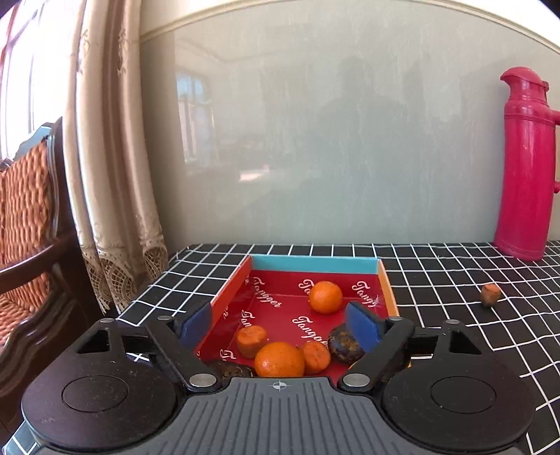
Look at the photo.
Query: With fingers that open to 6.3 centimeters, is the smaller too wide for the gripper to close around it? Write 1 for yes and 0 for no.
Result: 0
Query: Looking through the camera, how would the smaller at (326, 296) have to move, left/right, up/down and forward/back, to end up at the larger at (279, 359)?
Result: left 5.1 centimeters / down 2.9 centimeters / back 9.4 centimeters
